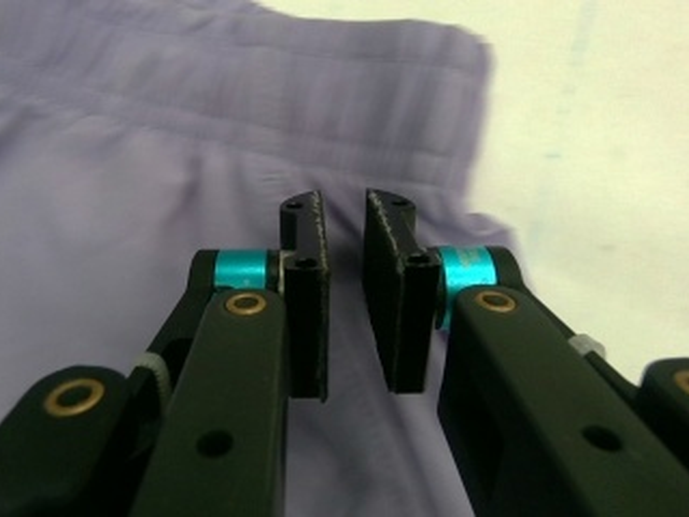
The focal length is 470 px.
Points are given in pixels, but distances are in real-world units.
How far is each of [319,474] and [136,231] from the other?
65 mm

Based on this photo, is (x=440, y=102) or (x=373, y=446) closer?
(x=373, y=446)

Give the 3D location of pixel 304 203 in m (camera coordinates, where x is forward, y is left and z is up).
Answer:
(0.094, 0.008, 0.011)

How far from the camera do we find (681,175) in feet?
0.435

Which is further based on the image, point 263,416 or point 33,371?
point 33,371

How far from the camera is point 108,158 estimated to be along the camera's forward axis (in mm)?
110

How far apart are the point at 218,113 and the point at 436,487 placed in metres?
0.095

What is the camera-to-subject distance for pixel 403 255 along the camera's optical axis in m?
0.080

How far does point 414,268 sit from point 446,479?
0.041 metres

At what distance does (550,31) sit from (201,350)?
0.140m

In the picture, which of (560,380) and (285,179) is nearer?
(560,380)

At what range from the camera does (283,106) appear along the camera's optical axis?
0.111 meters

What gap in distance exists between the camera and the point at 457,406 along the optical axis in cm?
7.3

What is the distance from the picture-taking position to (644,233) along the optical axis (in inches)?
4.99

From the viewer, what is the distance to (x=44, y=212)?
10.3cm

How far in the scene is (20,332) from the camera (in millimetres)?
94

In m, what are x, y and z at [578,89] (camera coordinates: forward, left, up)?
(0.138, -0.066, 0.048)
